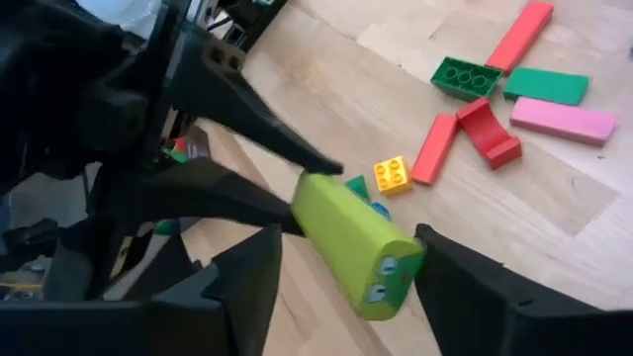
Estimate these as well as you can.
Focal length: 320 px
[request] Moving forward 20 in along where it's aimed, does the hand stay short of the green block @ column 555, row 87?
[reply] No.
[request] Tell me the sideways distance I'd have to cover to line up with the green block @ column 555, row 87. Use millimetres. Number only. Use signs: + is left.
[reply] -203
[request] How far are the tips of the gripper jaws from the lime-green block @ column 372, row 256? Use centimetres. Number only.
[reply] 1.9
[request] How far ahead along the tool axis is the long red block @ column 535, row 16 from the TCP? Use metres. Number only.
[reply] 0.257
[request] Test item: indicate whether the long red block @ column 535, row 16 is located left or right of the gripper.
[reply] right
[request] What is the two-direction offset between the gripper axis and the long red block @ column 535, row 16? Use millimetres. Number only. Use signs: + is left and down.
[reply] -205, -98
